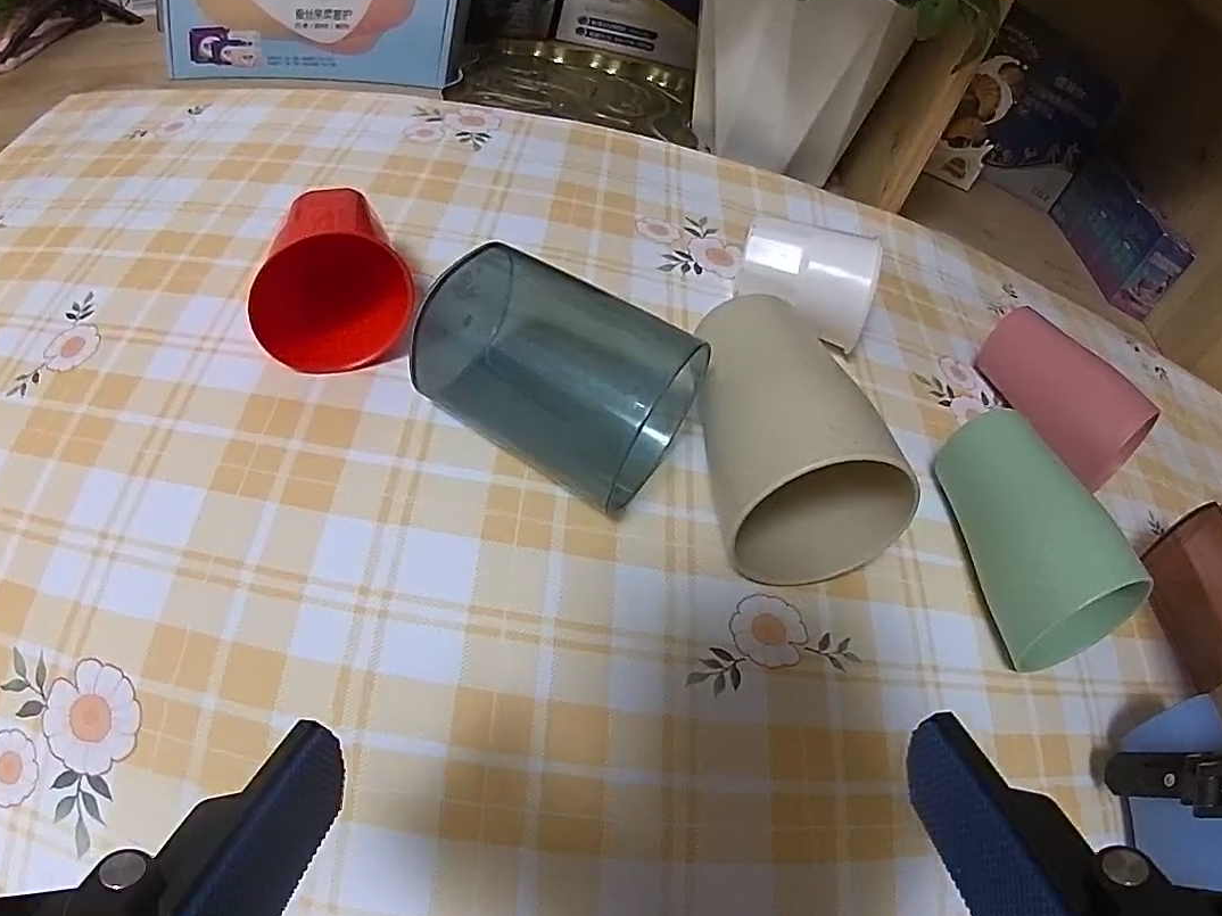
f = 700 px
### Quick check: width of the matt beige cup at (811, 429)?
Around 6.3 cm across.

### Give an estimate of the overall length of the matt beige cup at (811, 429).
I make the matt beige cup at (811, 429) about 11.8 cm.

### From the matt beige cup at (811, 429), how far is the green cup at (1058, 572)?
Around 11.8 cm.

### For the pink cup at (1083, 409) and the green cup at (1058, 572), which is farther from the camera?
That's the pink cup.

